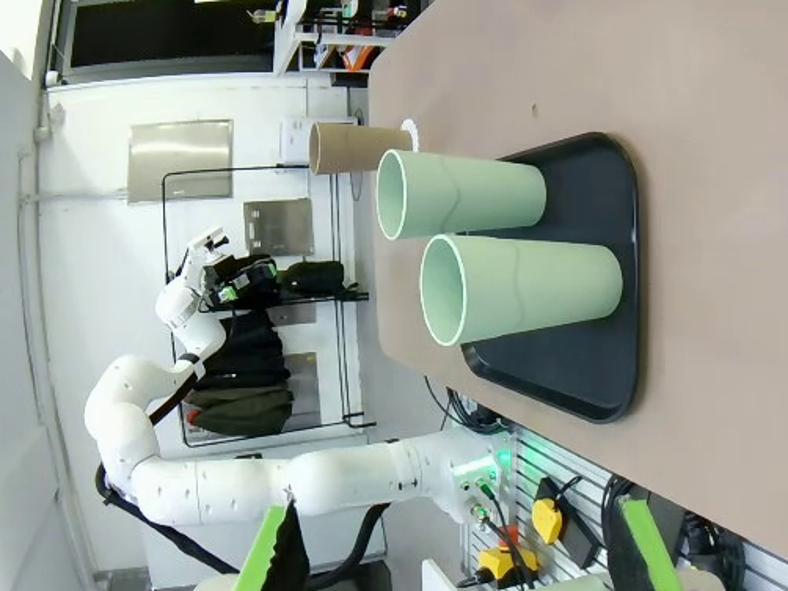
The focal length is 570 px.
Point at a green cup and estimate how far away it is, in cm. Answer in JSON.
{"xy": [430, 194], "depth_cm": 49.9}
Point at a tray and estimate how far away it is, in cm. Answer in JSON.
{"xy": [576, 367], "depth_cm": 55.4}
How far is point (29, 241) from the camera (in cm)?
328.1
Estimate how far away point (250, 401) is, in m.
3.730
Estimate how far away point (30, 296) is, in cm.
334.8
